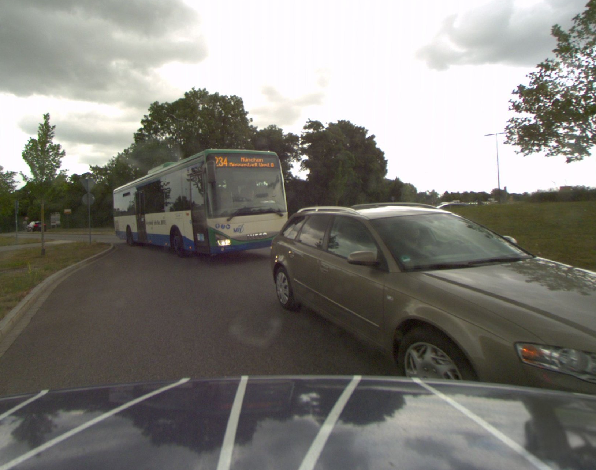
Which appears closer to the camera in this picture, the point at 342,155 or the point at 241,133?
the point at 241,133

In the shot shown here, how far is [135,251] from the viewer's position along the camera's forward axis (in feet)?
43.6

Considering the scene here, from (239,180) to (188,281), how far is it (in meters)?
3.07

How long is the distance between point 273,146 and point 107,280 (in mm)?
36997

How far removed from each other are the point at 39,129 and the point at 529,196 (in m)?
19.9

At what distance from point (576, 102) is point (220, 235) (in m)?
14.7

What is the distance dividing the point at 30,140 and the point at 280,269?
11.6 metres

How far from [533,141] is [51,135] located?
19.1 meters

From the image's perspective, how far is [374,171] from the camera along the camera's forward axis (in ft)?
167

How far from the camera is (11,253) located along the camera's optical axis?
14.1m

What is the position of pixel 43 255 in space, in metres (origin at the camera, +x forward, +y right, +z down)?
(12.20, -10.41, 0.90)

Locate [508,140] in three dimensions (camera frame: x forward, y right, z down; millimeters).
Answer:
(15532, 8736, -4058)

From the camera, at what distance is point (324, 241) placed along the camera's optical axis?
407 cm

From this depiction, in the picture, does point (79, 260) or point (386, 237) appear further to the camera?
point (79, 260)

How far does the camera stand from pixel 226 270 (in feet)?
27.5

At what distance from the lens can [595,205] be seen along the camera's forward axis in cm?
1258

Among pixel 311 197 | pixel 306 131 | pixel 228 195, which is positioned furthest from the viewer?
pixel 306 131

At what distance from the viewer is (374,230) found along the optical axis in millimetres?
3837

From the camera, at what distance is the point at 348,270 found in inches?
125

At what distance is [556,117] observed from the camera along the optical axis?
1448cm

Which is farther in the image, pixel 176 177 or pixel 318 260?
pixel 176 177

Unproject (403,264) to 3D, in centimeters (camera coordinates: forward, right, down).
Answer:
(420, 119, 33)

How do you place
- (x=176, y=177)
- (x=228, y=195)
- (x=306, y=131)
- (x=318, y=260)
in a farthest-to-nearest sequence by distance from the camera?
(x=306, y=131) > (x=228, y=195) > (x=176, y=177) > (x=318, y=260)
